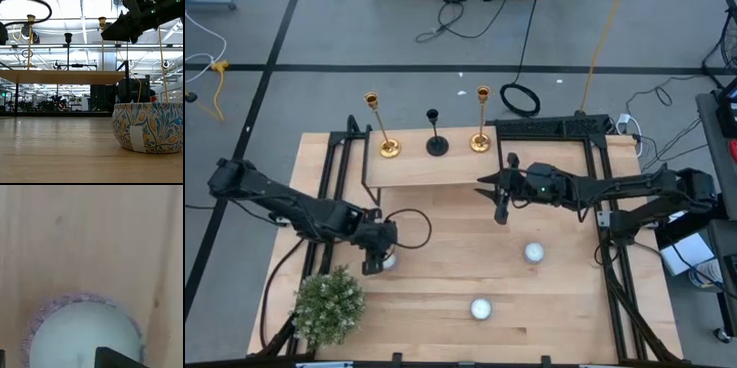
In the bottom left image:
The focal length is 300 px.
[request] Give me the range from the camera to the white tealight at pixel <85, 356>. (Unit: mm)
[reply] About 144 mm
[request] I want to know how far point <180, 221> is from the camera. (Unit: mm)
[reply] About 196 mm
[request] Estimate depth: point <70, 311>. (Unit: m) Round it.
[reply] About 0.14 m
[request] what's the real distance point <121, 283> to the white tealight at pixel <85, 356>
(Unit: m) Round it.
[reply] About 0.06 m
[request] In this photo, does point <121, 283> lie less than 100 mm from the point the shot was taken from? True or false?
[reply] False
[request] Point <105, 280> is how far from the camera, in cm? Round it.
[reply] About 18 cm
